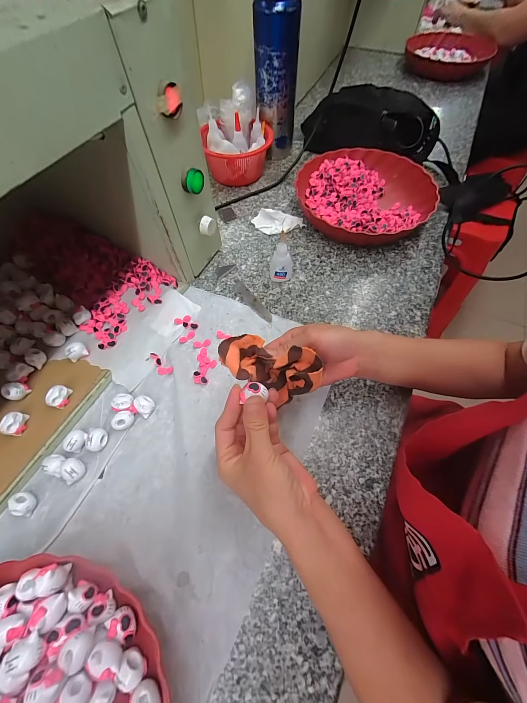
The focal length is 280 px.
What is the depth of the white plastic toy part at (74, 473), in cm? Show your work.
Edge pixels: (71, 457), (71, 485)
Real size ≈ 3.1 cm
Size in pixels = 485 − 457 = 28 px
Depth = focal length × real size ÷ size in pixels = 280 × 3.1 ÷ 28 = 31.0 cm
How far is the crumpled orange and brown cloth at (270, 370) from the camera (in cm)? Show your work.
Edge pixels: (219, 359), (321, 384)
Real size ≈ 10.3 cm
Size in pixels = √((321 − 219)² + (384 − 359)²) = 105 px
Depth = focal length × real size ÷ size in pixels = 280 × 10.3 ÷ 105 = 27.5 cm
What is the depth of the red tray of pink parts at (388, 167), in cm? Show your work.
Edge pixels: (296, 196), (439, 196)
Real size ≈ 26.9 cm
Size in pixels = 439 − 296 = 143 px
Depth = focal length × real size ÷ size in pixels = 280 × 26.9 ÷ 143 = 52.7 cm
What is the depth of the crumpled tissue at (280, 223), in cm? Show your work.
Edge pixels: (253, 218), (301, 228)
Real size ≈ 9.2 cm
Size in pixels = √((301 − 253)² + (228 − 218)²) = 49 px
Depth = focal length × real size ÷ size in pixels = 280 × 9.2 ÷ 49 = 52.6 cm
